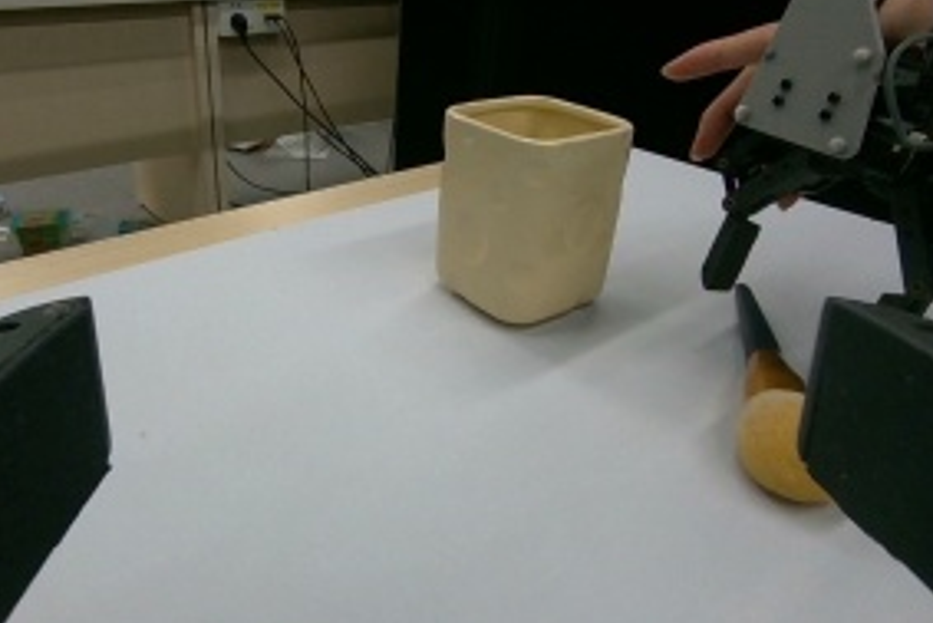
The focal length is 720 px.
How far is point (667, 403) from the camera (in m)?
0.35
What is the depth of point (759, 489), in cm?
30.4
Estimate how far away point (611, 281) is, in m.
0.47
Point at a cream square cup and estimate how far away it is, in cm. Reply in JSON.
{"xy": [532, 169], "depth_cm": 36.6}
